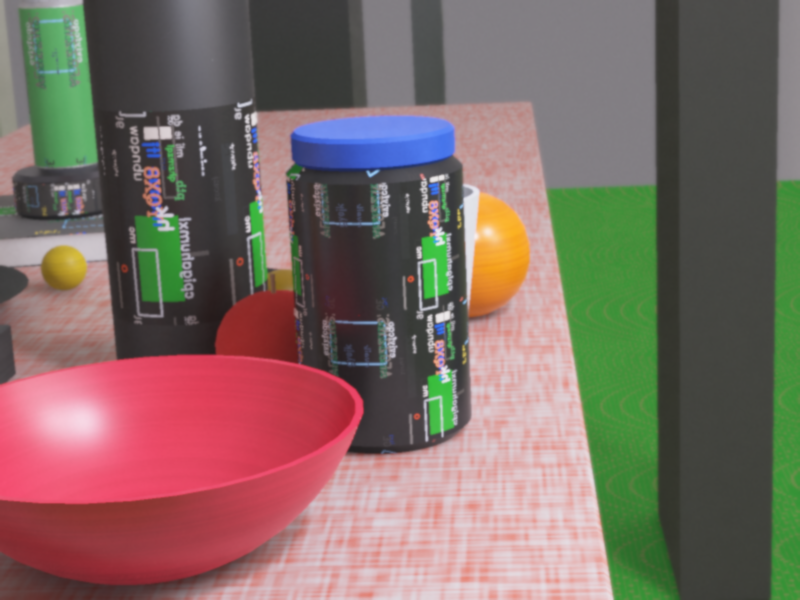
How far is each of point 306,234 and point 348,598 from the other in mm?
199

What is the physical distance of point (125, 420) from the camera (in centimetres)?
71.8

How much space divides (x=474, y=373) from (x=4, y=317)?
34.9 cm

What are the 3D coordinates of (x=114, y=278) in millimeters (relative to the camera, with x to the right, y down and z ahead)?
(-156, -12, 853)

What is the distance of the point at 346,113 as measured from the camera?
195.1 cm

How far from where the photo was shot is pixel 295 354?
79.5 centimetres

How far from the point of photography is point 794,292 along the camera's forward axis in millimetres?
3790

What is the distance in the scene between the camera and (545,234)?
3.961 ft

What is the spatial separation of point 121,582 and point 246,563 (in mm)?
53

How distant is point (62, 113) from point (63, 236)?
4.26 inches

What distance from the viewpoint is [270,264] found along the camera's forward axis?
1.15 metres

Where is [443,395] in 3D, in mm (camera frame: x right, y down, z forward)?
(21, 45, 743)

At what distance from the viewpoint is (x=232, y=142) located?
0.83 meters

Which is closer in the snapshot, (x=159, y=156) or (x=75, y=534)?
(x=75, y=534)

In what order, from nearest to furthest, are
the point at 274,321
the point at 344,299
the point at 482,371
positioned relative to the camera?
1. the point at 344,299
2. the point at 274,321
3. the point at 482,371

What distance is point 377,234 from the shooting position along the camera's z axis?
2.339ft

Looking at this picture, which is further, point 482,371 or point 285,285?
point 285,285
